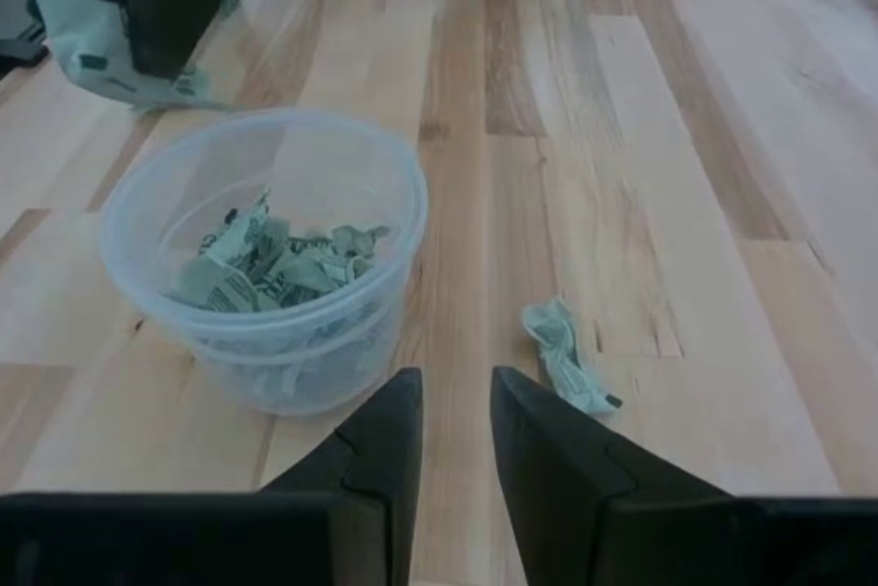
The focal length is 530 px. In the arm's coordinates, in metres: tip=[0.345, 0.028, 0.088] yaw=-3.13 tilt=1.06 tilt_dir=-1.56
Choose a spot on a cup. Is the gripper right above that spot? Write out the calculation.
Cup: at (267, 244)
Where the gripper would land: (433, 538)
Error right in the picture ≈ -0.063 m
Error up in the picture ≈ 0.088 m
Picture right, in the arm's axes = (cos(yaw), sin(yaw)) = (cos(-3.13), sin(-3.13)) = (-1.000, -0.012)
Picture up, in the arm's axes = (-sin(yaw), cos(yaw)) = (0.012, -1.000)
Move = error right · picture right + error up · picture up = -0.063 · (-1.000, -0.012) + 0.088 · (0.012, -1.000) = (0.064, -0.087) m
Goal = tip + move = (0.345, 0.028) + (0.064, -0.087) = (0.409, -0.059) m
Length of the move = √(0.064² + (-0.087)²) = 0.108 m
Lined up (within 0.02 m)? 0.108 ≥ 0.02, so no
